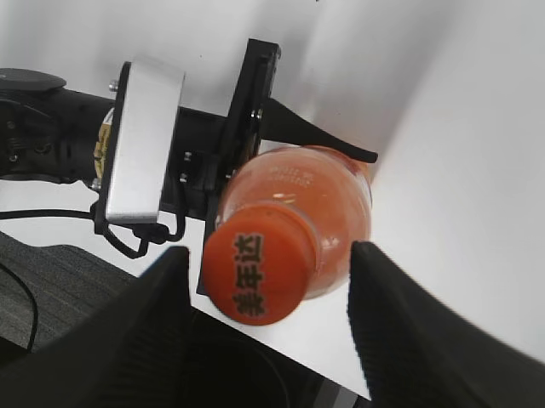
Query: Planning a pinch grasp on the cap: how wide is it? Tell me briefly.
Result: About 3.2 cm.
Query: I'm wondering how far the cap at (x=260, y=255) is from the bottle at (x=294, y=210). Tell me briefly.
Result: It comes to 1.7 cm.
